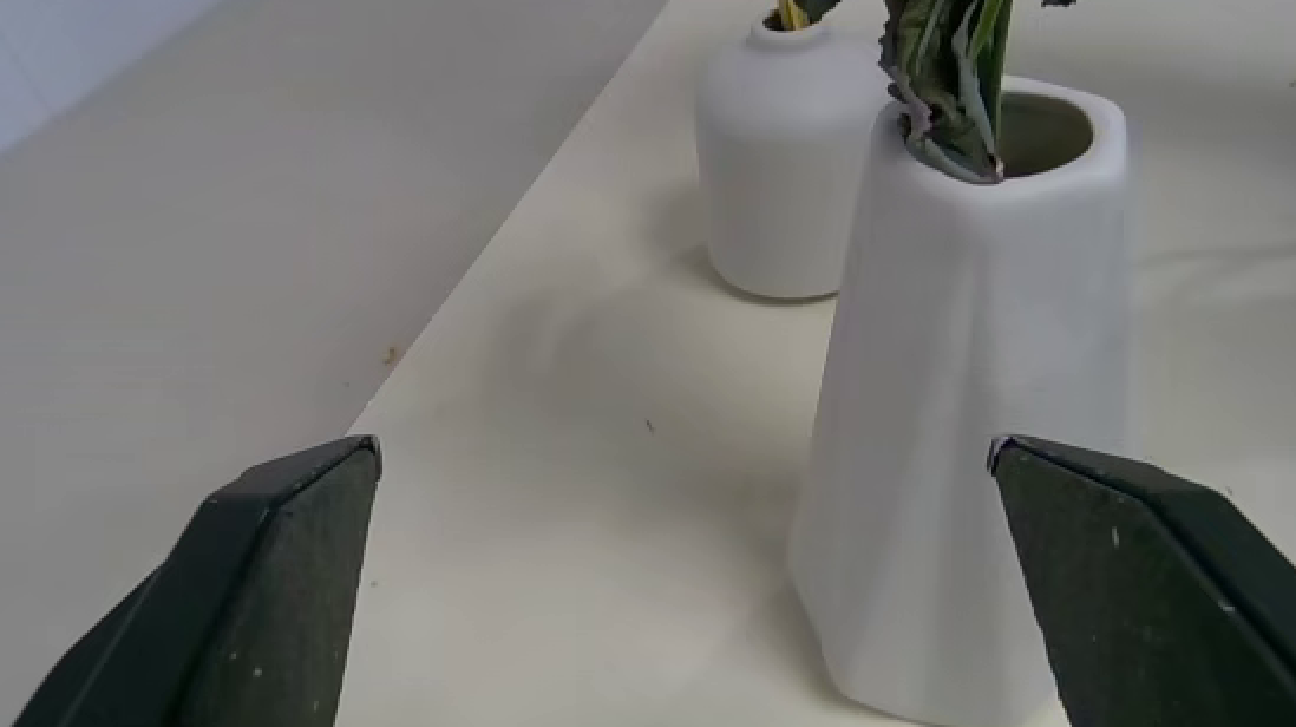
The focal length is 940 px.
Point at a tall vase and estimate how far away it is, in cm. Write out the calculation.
Position in the image: (980, 329)
Edges: (827, 371), (1125, 430)
Size in the image = sqrt((1125 - 827)^2 + (430 - 371)^2) = 304 px
Actual size: about 5.4 cm
Distance = focal length * actual size / size in the image = 940 * 5.4 / 304 = 16.7 cm
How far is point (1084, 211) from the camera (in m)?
0.141
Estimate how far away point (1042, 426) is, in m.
0.162
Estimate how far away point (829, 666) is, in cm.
21.6
